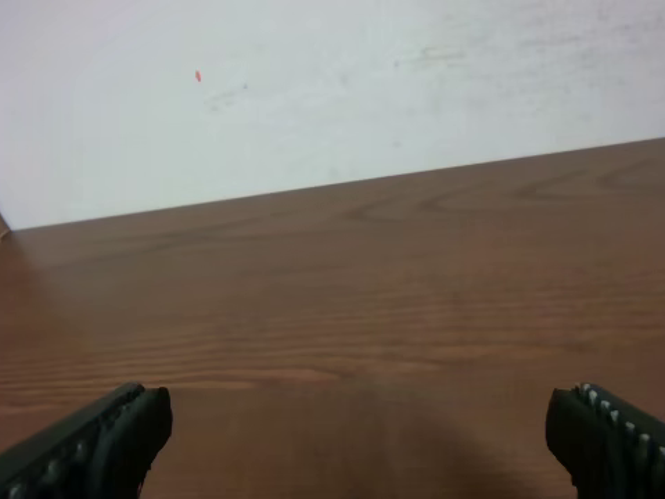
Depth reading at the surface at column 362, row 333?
36.2 centimeters
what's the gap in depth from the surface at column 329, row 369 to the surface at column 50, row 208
34.1 centimeters
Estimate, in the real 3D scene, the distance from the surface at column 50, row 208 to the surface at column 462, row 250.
59.0 centimeters
